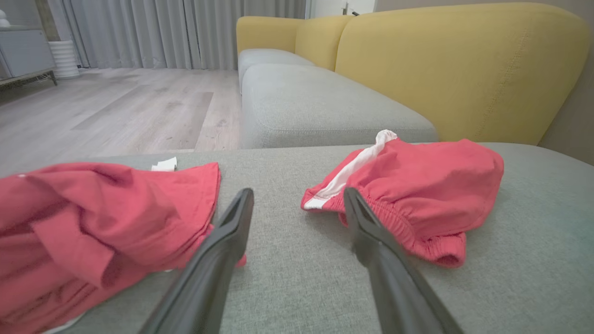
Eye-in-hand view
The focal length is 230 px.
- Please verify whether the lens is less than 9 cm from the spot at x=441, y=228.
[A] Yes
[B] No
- [B]
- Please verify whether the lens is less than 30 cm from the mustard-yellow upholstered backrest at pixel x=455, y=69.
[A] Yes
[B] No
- [B]
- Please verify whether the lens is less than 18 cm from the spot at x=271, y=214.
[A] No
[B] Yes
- [A]
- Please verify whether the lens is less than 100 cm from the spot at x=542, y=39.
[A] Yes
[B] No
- [A]
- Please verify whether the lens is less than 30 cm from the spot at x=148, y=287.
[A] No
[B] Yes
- [B]
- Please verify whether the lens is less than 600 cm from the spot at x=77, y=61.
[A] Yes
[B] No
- [A]
